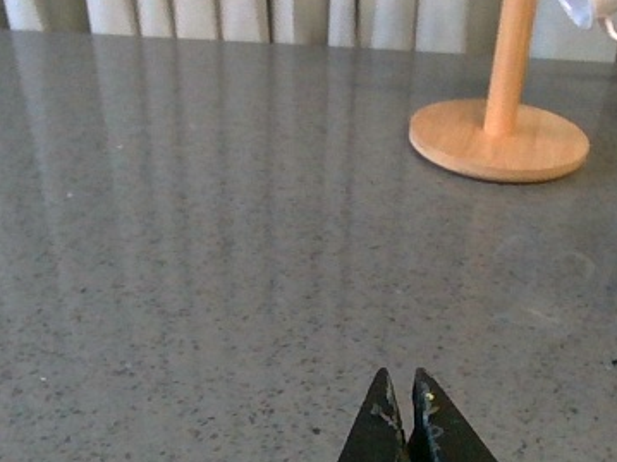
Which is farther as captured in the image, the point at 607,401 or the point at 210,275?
the point at 210,275

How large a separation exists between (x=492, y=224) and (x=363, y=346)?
0.140 meters

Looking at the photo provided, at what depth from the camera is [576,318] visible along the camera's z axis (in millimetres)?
326

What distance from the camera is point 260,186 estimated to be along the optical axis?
1.438 feet

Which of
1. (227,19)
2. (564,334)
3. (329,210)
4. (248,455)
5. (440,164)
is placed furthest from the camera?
(227,19)

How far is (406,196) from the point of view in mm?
431

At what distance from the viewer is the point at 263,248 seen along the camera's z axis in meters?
0.375

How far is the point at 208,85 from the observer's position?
0.601 m

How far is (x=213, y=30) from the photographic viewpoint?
71.0cm

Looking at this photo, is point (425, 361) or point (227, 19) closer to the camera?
point (425, 361)

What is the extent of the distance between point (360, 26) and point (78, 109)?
0.302 meters

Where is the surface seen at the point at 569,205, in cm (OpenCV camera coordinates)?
(16.5, -1.6, 42.7)

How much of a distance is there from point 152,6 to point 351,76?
0.226 metres

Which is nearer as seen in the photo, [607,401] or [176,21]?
[607,401]

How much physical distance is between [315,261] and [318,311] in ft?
0.142

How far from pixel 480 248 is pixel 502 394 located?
117 millimetres

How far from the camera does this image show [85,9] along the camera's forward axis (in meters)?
0.739

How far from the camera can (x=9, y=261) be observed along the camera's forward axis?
357 millimetres

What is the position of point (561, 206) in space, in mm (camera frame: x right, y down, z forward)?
(158, -15, 425)

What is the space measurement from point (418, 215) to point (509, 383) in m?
0.147

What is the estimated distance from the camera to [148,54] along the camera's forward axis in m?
0.671

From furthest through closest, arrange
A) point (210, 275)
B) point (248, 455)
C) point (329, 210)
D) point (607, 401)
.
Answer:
point (329, 210), point (210, 275), point (607, 401), point (248, 455)

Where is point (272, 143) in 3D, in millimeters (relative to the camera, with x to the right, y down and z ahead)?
(-26, -63, 499)
